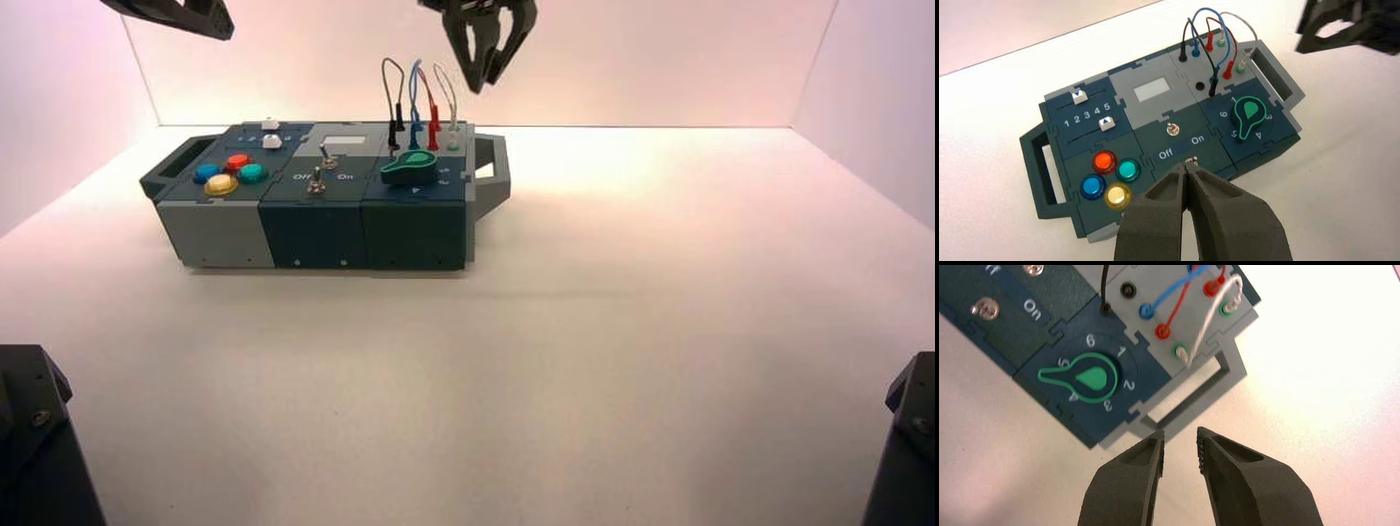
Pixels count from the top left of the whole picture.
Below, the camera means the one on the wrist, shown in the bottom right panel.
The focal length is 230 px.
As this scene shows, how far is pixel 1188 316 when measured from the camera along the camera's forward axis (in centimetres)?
20.9

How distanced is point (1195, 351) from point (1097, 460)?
0.216m

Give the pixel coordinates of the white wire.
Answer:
(1204, 325)

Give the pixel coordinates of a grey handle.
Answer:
(1200, 396)

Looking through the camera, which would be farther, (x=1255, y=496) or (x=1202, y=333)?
(x=1202, y=333)

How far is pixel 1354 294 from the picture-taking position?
0.990 ft

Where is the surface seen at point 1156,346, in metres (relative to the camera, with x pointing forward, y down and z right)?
(0.213, -0.046, -0.009)

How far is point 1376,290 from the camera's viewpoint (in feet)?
0.993

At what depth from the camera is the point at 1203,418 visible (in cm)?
32.8

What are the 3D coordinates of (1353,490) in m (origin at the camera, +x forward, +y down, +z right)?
(0.382, 0.157, 0.313)

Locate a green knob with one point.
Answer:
(1087, 376)

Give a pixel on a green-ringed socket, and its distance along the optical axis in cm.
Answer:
(1179, 352), 21.4 cm

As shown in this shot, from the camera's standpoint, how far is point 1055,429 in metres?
0.313

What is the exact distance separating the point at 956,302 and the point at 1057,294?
8.2 centimetres

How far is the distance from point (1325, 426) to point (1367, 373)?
94 millimetres

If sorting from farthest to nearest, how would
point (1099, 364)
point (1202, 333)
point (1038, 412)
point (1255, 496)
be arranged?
point (1038, 412), point (1202, 333), point (1099, 364), point (1255, 496)

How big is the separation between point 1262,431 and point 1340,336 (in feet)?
0.556

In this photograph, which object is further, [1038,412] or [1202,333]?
[1038,412]

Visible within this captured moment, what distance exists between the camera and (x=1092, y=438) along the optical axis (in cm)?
22.8

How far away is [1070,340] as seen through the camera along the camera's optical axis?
8.06 inches

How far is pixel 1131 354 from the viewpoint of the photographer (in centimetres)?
21.3
